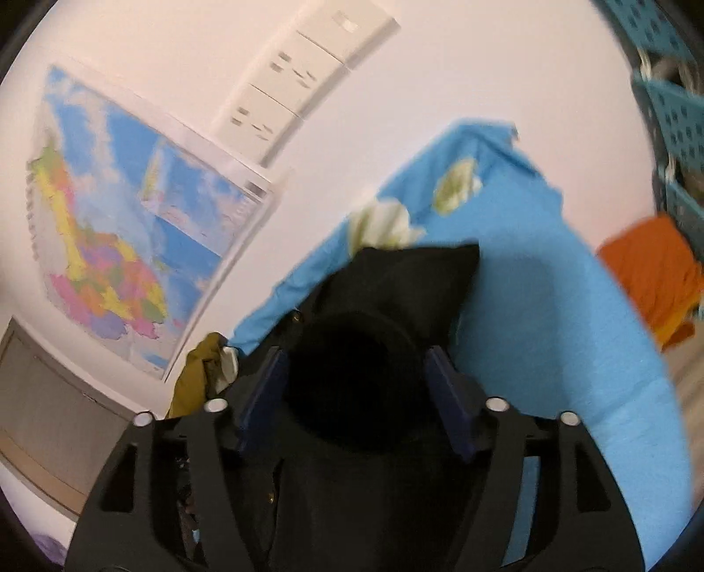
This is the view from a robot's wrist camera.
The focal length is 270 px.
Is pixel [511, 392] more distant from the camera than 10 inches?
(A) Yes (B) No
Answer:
(B) No
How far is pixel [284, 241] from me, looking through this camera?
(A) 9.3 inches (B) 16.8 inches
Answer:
(B) 16.8 inches
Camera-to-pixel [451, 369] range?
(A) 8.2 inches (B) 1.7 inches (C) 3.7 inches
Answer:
(C) 3.7 inches
